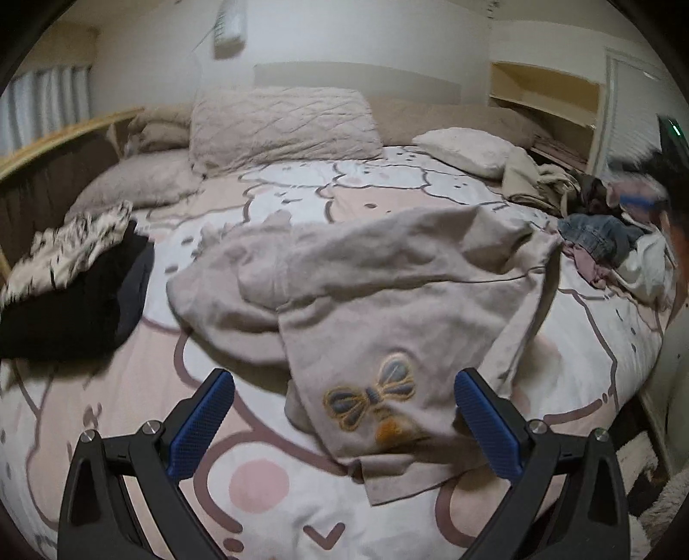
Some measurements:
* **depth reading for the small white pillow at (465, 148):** 27.3 inches
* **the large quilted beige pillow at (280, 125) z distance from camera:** 28.6 inches
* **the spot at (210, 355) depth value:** 9.3 inches
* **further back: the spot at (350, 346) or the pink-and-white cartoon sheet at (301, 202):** the pink-and-white cartoon sheet at (301, 202)
